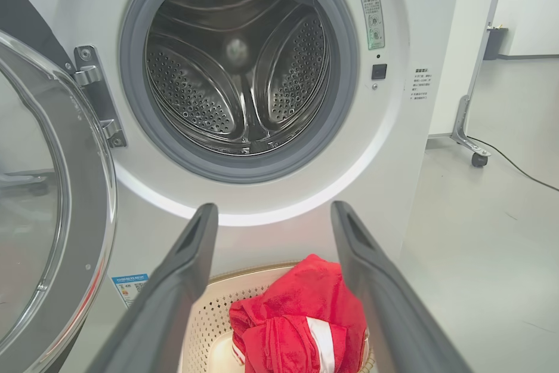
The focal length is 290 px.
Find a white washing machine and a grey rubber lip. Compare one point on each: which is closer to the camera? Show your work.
White washing machine: pixel (252, 58), depth ≈ 66.1 cm
Grey rubber lip: pixel (244, 169), depth ≈ 43.9 cm
Depths: 43.9 < 66.1
Answer: grey rubber lip
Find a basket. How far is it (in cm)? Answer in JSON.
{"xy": [210, 362], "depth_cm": 47.1}
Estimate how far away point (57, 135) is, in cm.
24.0
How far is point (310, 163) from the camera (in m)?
0.45
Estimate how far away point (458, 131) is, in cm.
108.2
